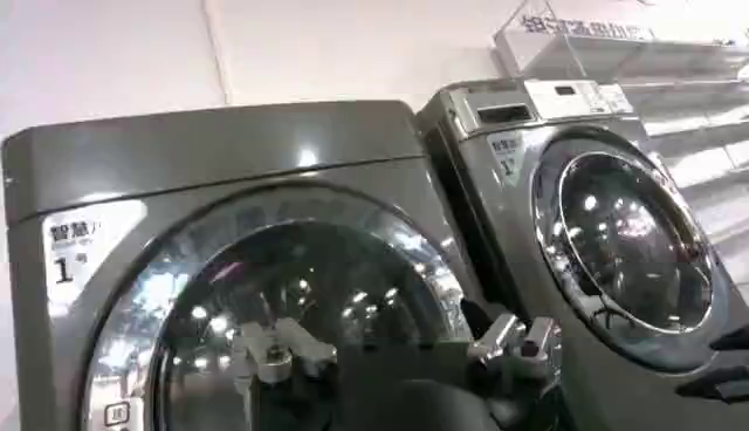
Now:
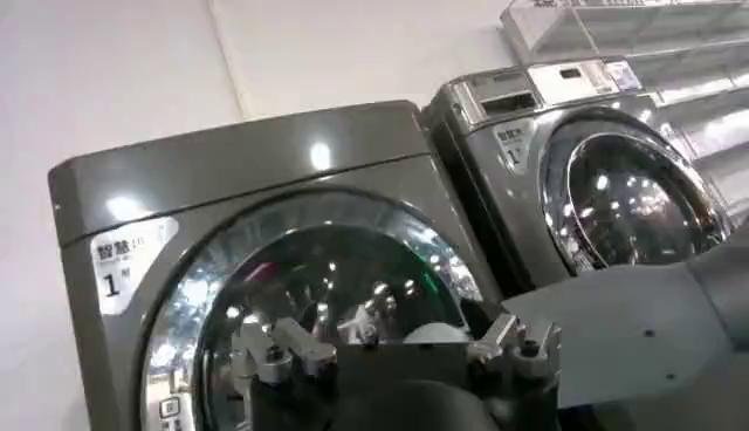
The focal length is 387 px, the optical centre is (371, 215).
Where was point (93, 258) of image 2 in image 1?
[44, 239]
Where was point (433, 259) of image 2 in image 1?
[420, 267]
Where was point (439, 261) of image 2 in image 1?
[426, 270]
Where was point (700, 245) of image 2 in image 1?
[684, 270]
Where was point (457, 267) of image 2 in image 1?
[444, 276]
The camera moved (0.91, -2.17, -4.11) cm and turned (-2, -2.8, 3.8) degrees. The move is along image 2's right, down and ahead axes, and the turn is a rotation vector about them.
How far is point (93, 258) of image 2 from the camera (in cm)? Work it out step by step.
Match in image 1: (44, 239)
Lens distortion: small
Corrected for the turn = (44, 239) rotated by (2, 2.8, -3.8) degrees = (78, 245)
Shift in x = 78 - 93 = -15 px
Pixels from centre = 78 - 371 = -293 px
Depth = (focal length · move right - pixels from centre · move ahead) / shift = (387 · 0.91 - (-293) · (-4.11)) / (-15) = (352.17 - 1204.23) / (-15) = -852.06 / (-15) = 56.8 cm
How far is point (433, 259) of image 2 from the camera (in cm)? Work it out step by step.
Match in image 1: (420, 267)
Lens distortion: small
Corrected for the turn = (420, 267) rotated by (2, 2.8, -3.8) degrees = (442, 250)
Shift in x = 442 - 433 = 9 px, too small to triangulate
Estimated depth ≈ 70.5 cm
